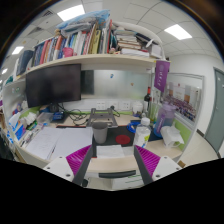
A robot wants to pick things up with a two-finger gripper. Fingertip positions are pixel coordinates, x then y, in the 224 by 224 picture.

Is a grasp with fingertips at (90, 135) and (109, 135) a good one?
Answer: No

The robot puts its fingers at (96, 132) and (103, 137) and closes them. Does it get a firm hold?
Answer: No

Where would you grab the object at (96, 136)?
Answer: [[91, 133], [108, 133]]

